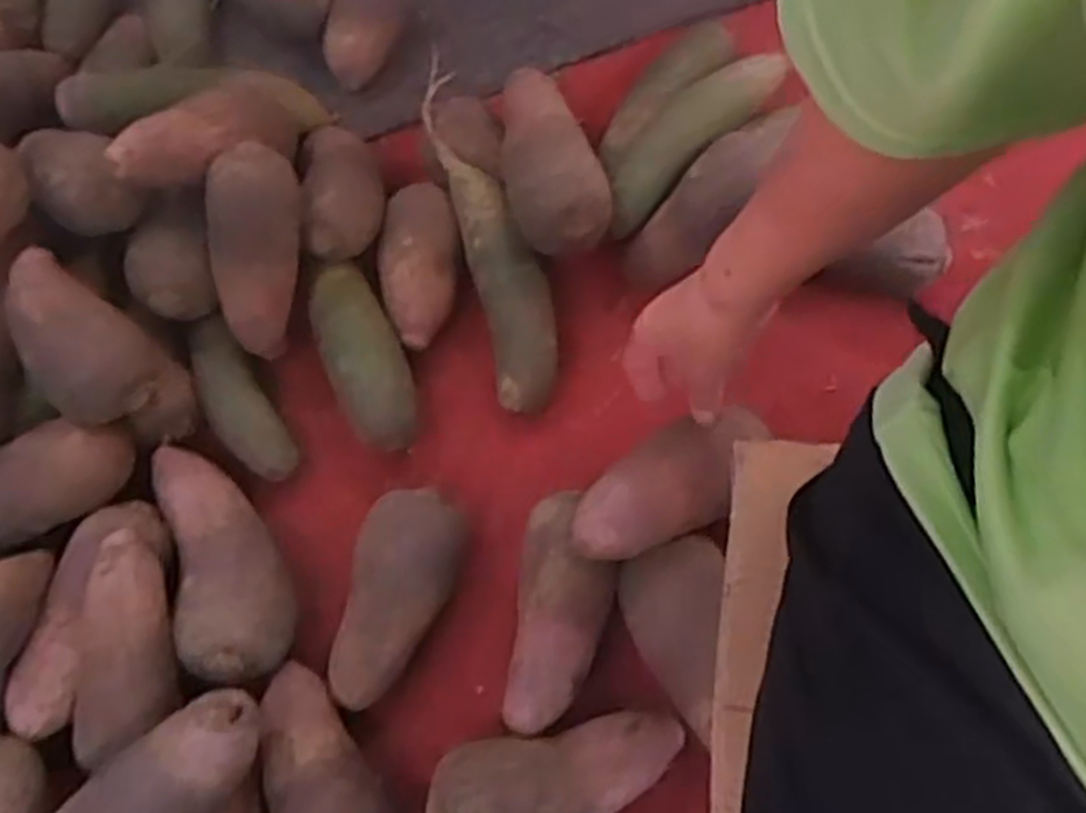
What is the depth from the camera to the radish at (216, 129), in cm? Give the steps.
Edge pixels: (105, 155), (322, 106)
Real span parallel to the image plane ≈ 17.2 cm
Apparent span = sqrt((322 - 105)^2 + (155 - 106)^2) = 222 px
Focal length ≈ 930 px
Depth = focal length * real span / apparent span = 930 * 17.2 / 222 = 72.1 cm
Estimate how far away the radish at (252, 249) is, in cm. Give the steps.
Edge pixels: (252, 141), (252, 352)
Real span parallel to the image plane ≈ 15.2 cm
Apparent span = 352 - 141 = 211 px
Depth = focal length * real span / apparent span = 930 * 15.2 / 211 = 67.0 cm
